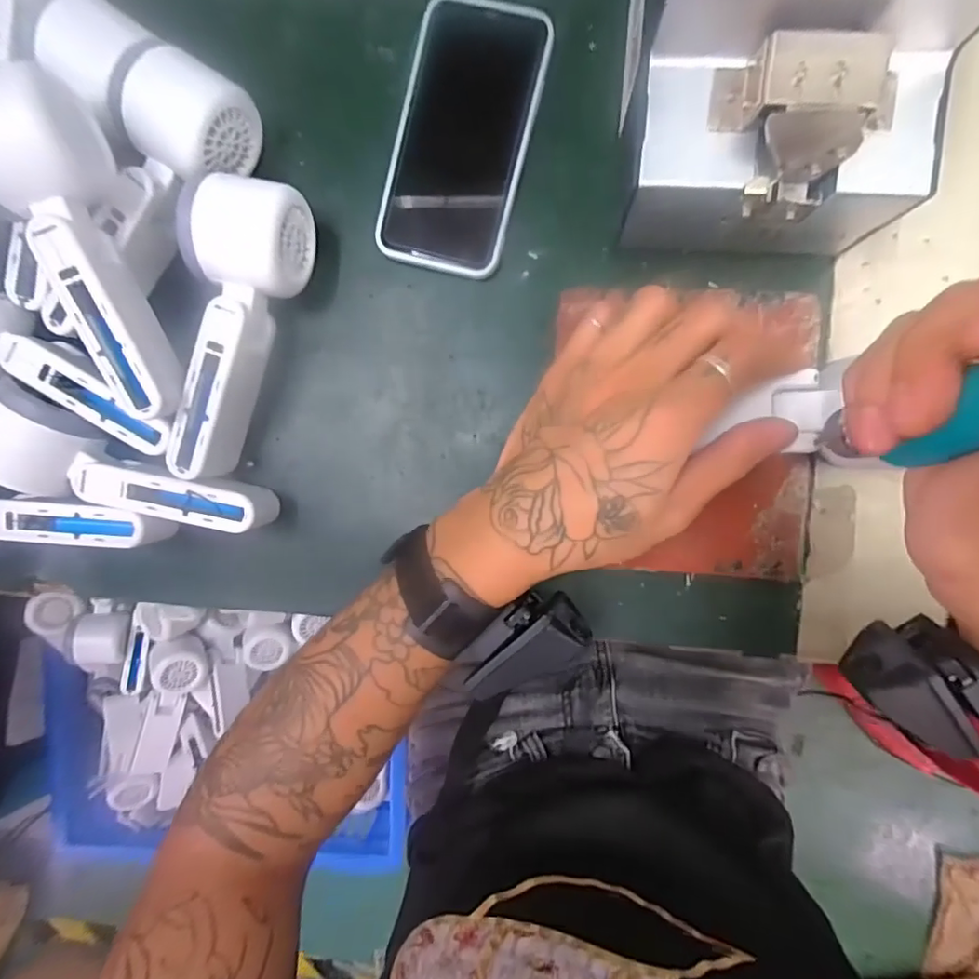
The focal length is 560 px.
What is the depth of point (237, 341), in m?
0.289
